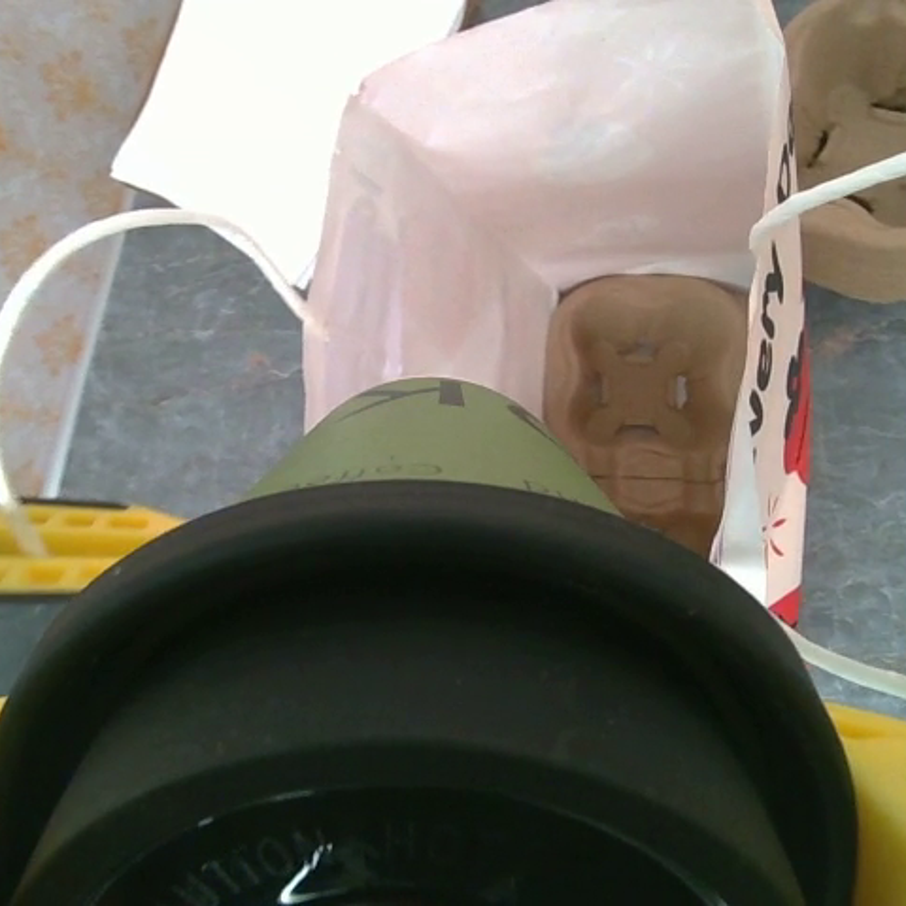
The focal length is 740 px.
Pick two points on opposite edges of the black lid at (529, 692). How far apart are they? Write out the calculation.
Real span ~ 7.1 cm
Opposite edges: (14, 692), (816, 692)
Apparent span = 816 - 14 = 802 px
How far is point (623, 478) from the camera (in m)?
0.384
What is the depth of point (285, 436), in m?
0.531
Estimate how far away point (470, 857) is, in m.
0.057
